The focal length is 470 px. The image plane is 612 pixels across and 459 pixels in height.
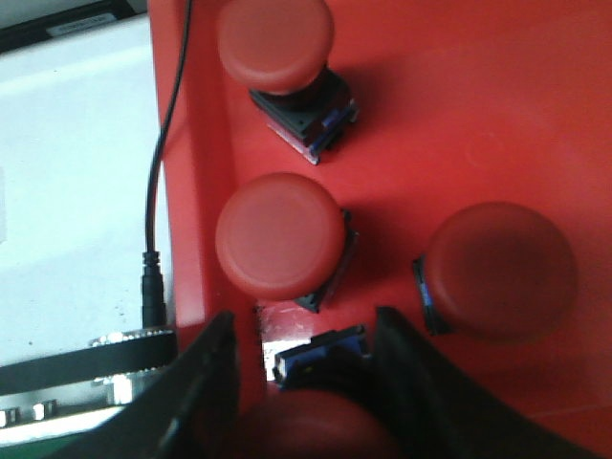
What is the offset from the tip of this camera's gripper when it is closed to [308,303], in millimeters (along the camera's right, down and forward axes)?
(-1, -1, 57)

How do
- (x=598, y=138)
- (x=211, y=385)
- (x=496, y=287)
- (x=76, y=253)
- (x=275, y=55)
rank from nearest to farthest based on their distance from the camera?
(x=211, y=385) → (x=496, y=287) → (x=275, y=55) → (x=598, y=138) → (x=76, y=253)

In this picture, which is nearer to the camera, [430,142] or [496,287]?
[496,287]

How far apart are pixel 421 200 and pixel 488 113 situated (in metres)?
0.05

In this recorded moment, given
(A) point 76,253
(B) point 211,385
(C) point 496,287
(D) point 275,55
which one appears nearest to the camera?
(B) point 211,385

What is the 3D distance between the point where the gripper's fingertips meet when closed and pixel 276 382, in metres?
0.01

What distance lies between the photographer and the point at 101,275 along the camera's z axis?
0.23 metres

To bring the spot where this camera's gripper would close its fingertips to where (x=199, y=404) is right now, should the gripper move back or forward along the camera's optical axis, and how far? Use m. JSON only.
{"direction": "back", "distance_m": 0.041}

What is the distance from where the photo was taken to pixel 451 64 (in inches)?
8.86

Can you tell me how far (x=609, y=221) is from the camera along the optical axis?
19.7 cm

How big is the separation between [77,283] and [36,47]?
0.14 meters

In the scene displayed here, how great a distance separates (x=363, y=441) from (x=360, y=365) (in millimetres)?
37

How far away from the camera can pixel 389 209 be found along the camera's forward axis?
0.21m

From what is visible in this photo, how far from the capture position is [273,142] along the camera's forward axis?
0.23 metres

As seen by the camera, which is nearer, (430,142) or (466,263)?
(466,263)

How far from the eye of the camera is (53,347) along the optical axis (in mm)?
221

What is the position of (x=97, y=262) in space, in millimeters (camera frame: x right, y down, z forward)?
(-99, 21, 228)

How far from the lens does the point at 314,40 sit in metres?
0.15

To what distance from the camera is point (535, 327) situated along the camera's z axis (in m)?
0.12

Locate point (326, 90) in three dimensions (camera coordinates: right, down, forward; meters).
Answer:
(0.009, -0.050, 0.186)

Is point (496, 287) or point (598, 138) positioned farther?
point (598, 138)

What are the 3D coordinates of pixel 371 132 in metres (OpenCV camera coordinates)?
(0.032, -0.041, 0.224)

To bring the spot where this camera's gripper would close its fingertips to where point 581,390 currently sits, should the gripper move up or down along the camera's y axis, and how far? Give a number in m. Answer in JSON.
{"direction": "down", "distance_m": 0.033}

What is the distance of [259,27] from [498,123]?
0.397 ft

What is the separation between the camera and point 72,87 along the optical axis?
255mm

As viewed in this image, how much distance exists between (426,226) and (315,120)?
0.07 metres
